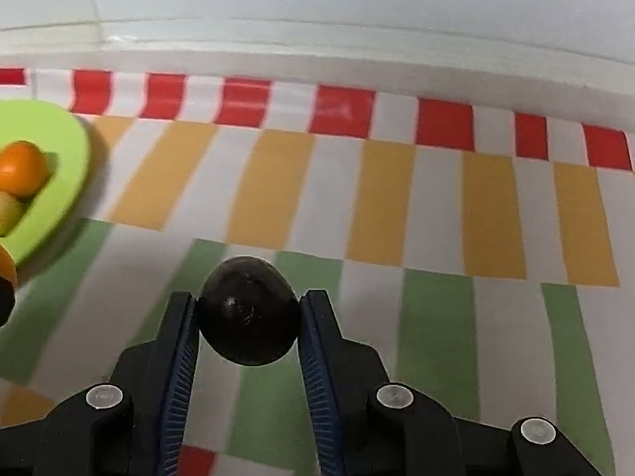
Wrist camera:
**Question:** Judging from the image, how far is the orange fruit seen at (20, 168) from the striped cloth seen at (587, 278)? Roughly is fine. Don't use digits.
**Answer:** thirty-four centimetres

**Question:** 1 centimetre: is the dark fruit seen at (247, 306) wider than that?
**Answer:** yes

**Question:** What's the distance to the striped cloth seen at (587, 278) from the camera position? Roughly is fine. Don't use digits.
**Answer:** twenty-two centimetres

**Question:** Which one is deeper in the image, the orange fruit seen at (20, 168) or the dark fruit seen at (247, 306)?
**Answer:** the orange fruit

